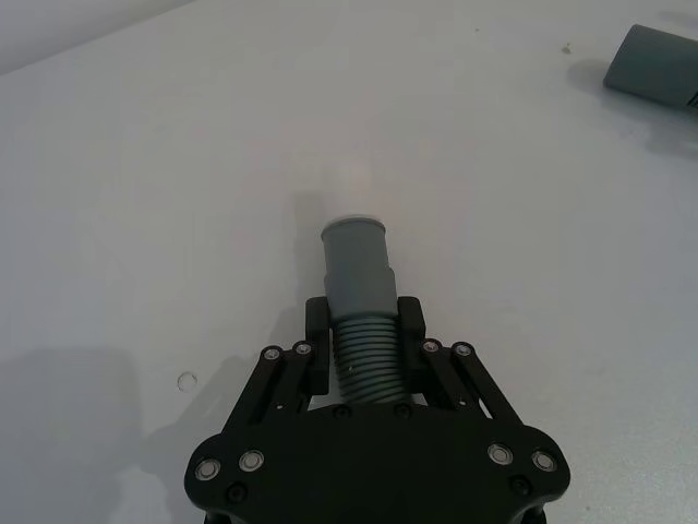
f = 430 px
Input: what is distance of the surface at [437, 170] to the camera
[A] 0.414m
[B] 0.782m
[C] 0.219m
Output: C
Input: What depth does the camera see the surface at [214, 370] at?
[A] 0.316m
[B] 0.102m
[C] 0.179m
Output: C
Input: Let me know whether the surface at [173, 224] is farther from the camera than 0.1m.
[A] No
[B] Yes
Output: B
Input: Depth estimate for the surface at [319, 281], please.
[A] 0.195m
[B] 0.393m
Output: A
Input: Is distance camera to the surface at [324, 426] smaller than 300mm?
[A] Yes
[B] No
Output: A
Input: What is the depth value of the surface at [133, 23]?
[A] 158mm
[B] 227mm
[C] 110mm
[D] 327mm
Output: D
